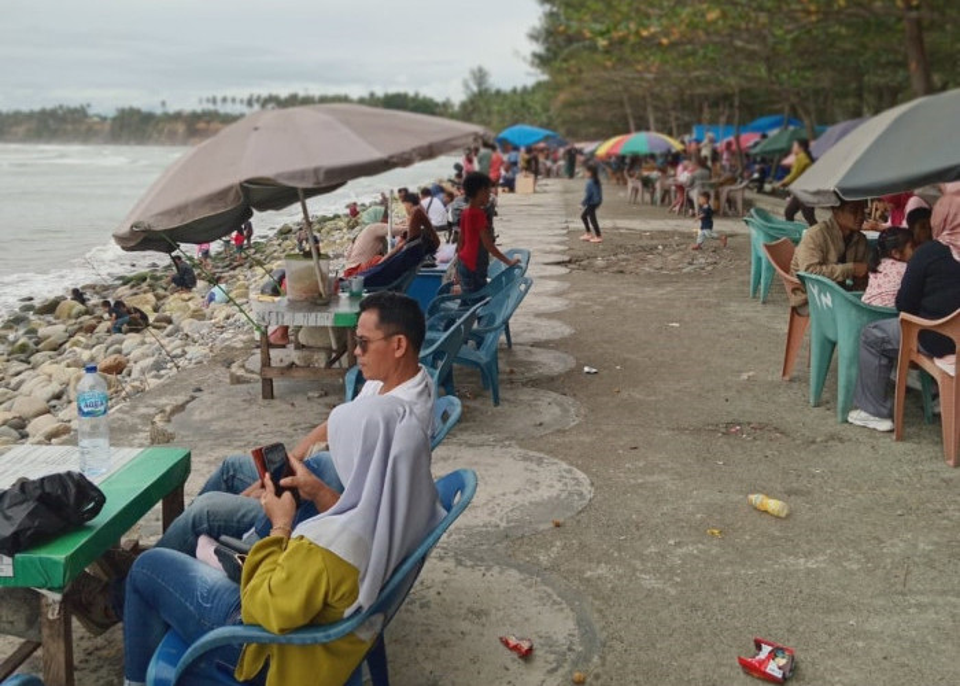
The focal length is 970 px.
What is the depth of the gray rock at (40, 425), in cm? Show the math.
Endpoints: (28, 436), (56, 417)
Actual size ≈ 30.5 cm
Apparent size = √((56 - 28)² + (436 - 417)²) = 34 px
Depth = focal length · actual size / apparent size = 970 · 30.5 / 34 = 870.1 cm
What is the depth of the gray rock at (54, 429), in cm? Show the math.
Endpoints: (34, 440), (70, 423)
Actual size ≈ 33.2 cm
Apparent size = √((70 - 34)² + (440 - 423)²) = 40 px
Depth = focal length · actual size / apparent size = 970 · 33.2 / 40 = 805.1 cm
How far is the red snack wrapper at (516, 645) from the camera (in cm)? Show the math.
Endpoints: (499, 639), (534, 650)
Actual size ≈ 12.5 cm
Apparent size = √((534 - 499)² + (650 - 639)²) = 37 px
Depth = focal length · actual size / apparent size = 970 · 12.5 / 37 = 327.7 cm
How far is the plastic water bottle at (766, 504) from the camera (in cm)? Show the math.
Endpoints: (747, 498), (789, 512)
Actual size ≈ 20.2 cm
Apparent size = √((789 - 747)² + (512 - 498)²) = 44 px
Depth = focal length · actual size / apparent size = 970 · 20.2 / 44 = 445.3 cm
